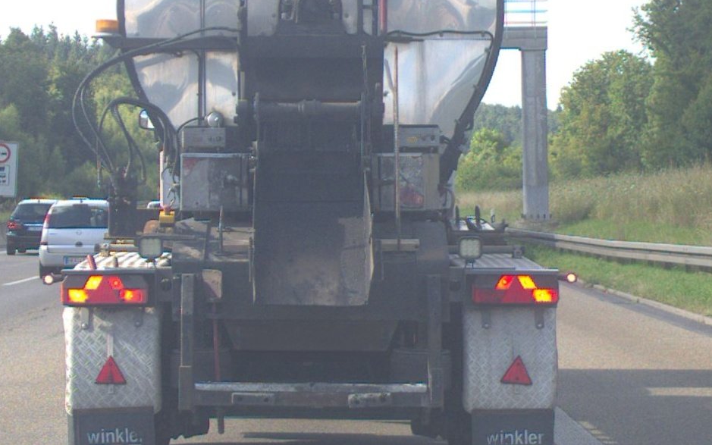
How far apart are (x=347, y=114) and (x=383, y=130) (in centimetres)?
21

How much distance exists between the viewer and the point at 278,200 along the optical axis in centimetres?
1292

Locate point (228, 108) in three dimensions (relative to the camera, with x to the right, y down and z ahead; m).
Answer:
(-0.64, -0.58, 13.13)

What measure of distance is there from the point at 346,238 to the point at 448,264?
0.57 metres

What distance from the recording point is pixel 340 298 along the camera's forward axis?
12.4 metres

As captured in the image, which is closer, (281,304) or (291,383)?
(281,304)

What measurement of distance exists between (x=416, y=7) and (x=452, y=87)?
436 mm

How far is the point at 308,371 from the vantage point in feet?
50.2

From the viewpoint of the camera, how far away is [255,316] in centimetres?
1249

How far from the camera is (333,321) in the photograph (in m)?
12.5

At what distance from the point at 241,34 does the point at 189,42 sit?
38cm

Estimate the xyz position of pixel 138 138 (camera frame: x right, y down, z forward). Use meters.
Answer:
(-1.05, -0.40, 12.47)

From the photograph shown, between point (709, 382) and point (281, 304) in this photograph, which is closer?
point (281, 304)

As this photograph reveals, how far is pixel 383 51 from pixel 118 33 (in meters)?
1.32

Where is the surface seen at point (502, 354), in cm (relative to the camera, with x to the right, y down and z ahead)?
(70, 63, 1253)

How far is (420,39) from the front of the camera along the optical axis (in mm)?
13141

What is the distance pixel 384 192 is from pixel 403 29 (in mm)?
841

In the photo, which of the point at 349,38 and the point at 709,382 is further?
the point at 709,382

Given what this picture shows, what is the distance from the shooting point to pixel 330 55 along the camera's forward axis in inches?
513

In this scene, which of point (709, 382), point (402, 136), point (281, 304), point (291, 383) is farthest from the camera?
point (709, 382)

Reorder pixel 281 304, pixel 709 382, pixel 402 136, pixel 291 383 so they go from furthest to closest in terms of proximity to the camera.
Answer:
1. pixel 709 382
2. pixel 291 383
3. pixel 402 136
4. pixel 281 304

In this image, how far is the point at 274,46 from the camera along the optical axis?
12.9 meters

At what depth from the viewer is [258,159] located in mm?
12886
